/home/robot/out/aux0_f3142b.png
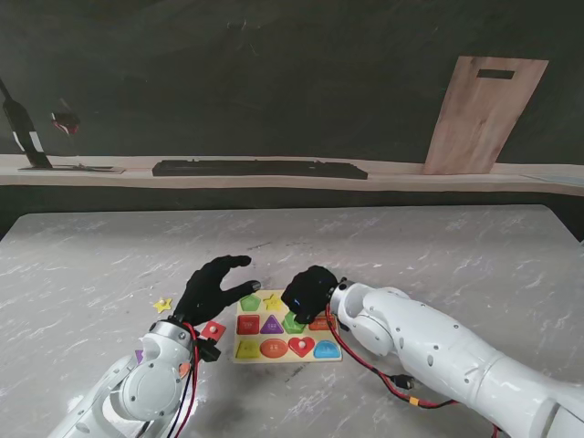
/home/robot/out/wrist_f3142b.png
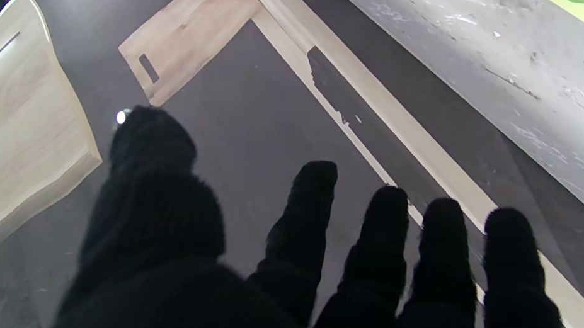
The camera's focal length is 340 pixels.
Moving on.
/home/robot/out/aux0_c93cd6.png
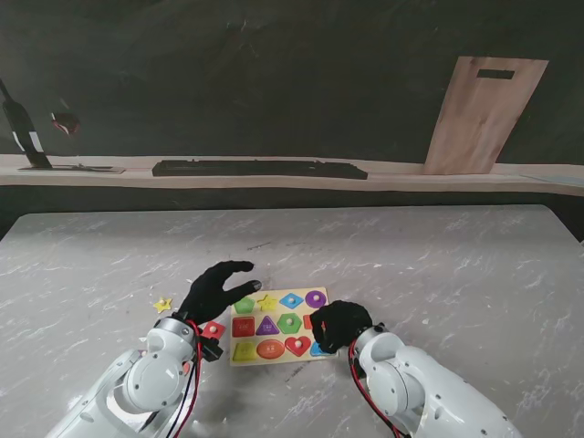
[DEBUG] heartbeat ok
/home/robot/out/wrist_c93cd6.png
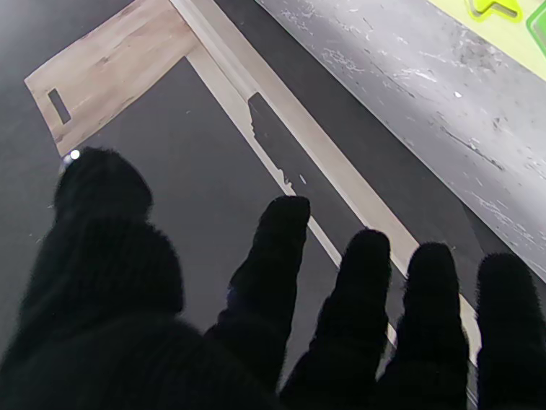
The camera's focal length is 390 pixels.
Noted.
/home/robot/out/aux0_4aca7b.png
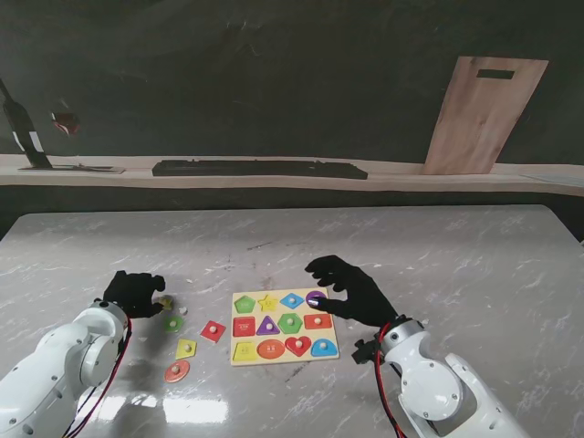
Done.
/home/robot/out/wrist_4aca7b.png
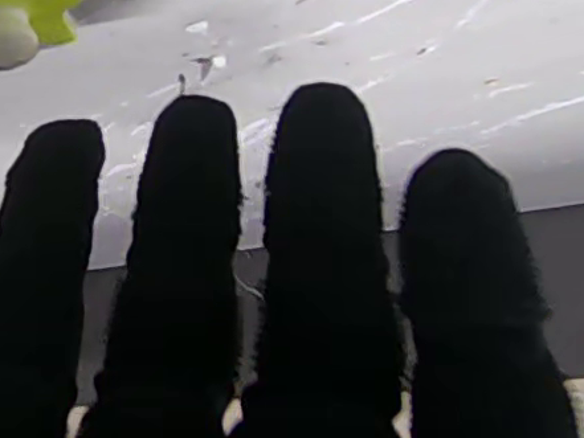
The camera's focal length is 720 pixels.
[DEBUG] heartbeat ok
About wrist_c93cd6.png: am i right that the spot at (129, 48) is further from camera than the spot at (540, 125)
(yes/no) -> Yes
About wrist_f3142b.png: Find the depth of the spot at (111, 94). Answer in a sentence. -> The depth of the spot at (111, 94) is 71.4 centimetres.
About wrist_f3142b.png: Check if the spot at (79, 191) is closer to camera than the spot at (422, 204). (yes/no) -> No
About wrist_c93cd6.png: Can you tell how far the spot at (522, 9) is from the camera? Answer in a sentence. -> The spot at (522, 9) sits 16.9 centimetres from the camera.
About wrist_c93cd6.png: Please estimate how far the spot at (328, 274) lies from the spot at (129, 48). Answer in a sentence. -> The direct distance between the spot at (328, 274) and the spot at (129, 48) works out to 52.9 centimetres.
